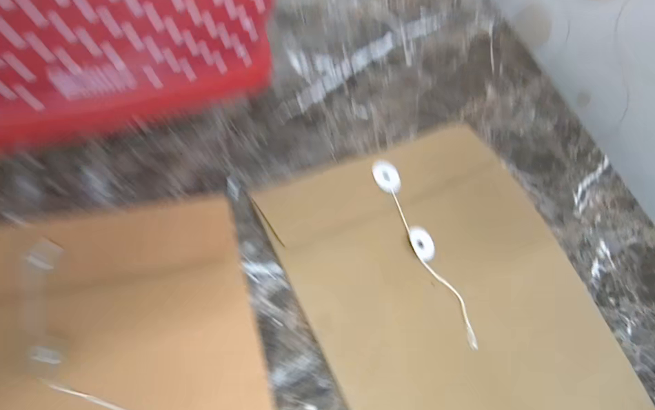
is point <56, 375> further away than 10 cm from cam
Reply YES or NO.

YES.

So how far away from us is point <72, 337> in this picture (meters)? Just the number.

0.271

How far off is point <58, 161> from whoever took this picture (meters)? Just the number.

0.315

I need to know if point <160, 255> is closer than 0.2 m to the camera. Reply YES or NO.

NO.

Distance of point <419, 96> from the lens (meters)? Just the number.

0.459

